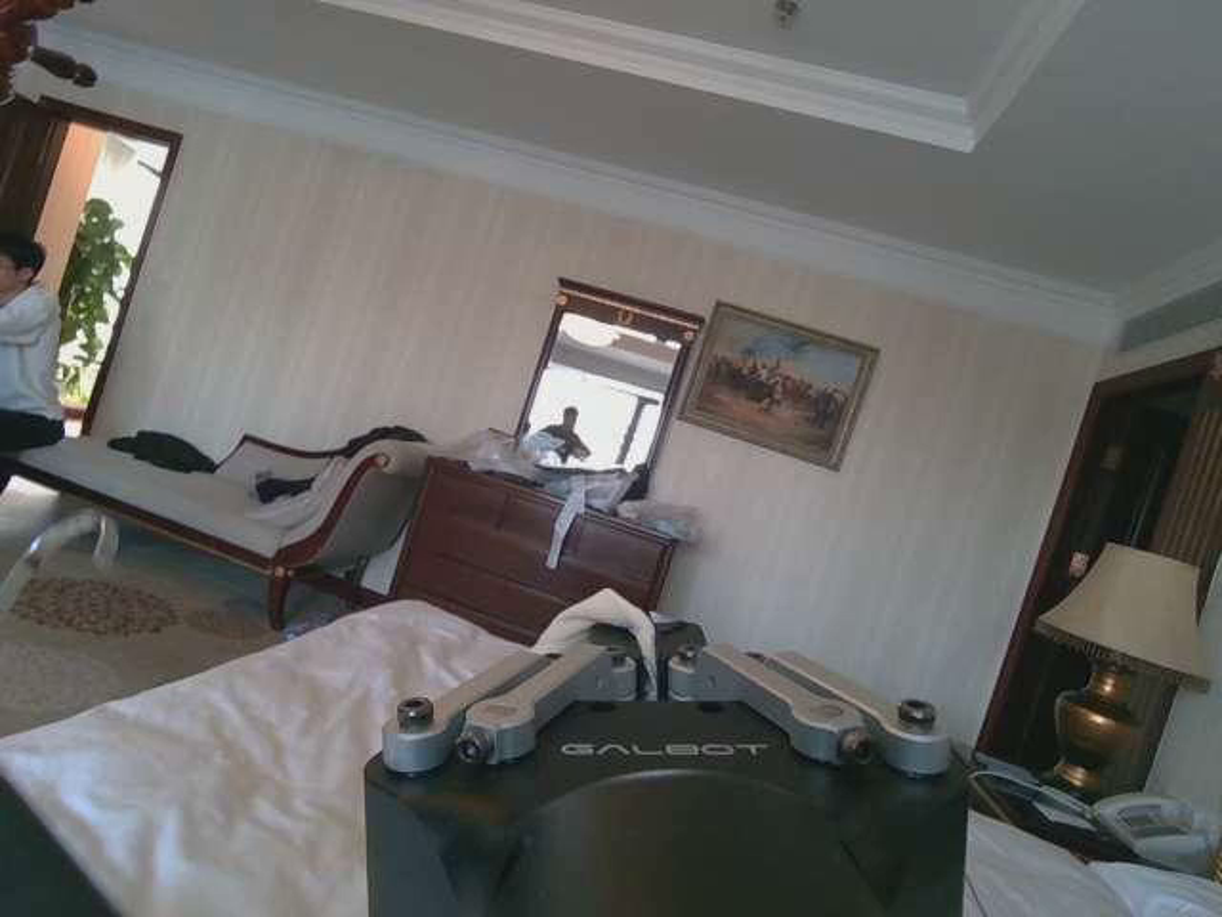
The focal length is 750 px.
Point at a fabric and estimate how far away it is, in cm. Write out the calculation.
Pixel: (31, 314)
Opposite edges: (31, 287), (31, 413)
Size in pixels = 413 - 287 = 126 px
Physical size: about 55.3 cm
Depth = focal length * physical size / size in pixels = 750 * 55.3 / 126 = 329.2 cm
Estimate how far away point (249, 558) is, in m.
3.186
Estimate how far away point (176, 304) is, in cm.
416.5
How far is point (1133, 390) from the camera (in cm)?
301.9
